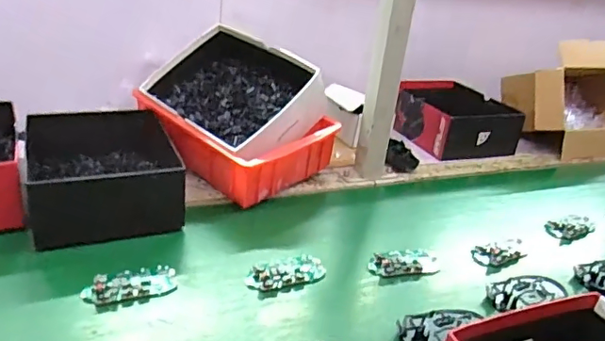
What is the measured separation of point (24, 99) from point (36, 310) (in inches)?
30.11

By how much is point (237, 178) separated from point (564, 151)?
27.85 inches

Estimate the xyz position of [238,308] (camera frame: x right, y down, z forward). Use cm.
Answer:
(-7.1, 15.3, 57.9)

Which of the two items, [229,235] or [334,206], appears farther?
[334,206]

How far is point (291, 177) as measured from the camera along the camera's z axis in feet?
2.643

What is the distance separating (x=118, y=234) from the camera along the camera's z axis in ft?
2.146

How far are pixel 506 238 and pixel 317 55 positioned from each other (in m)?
0.512

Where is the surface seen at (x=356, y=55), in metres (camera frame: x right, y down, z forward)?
(0.109, -0.232, 1.047)

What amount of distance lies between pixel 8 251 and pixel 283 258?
332 millimetres

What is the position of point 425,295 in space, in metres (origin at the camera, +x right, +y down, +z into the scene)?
(0.152, 0.154, 0.644)

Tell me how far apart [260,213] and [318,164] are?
127 mm

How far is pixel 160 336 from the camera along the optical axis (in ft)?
1.750

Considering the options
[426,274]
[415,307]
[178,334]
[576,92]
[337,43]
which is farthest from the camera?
[576,92]

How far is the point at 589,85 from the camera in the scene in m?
1.180

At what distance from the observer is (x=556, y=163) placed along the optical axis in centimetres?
105.9

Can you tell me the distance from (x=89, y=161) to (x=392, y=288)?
495mm

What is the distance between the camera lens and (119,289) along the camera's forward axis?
570mm

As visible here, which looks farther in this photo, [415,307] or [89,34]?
[89,34]

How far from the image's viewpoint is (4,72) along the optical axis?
3.683 feet

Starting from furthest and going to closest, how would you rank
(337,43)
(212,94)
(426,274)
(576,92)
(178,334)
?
(576,92) > (337,43) > (212,94) > (426,274) > (178,334)

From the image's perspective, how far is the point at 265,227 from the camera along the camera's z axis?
0.774m

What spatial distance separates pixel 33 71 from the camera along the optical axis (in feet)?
3.644

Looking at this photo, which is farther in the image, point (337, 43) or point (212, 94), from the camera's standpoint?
point (337, 43)
